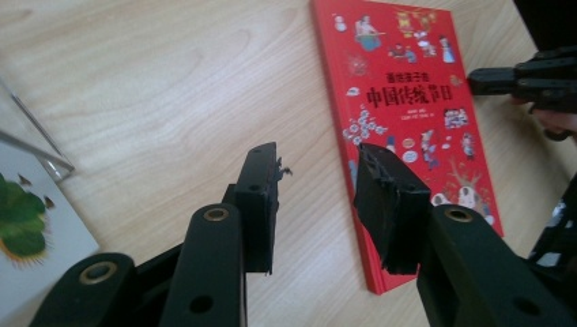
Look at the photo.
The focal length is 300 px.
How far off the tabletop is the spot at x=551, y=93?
0.061 m
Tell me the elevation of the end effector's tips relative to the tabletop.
0.103 m
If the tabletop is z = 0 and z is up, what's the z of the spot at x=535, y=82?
0.051 m
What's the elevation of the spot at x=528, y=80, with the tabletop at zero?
0.046 m
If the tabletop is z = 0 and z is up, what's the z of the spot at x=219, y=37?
0.000 m
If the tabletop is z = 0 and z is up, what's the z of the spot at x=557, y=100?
0.063 m
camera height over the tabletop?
0.200 m
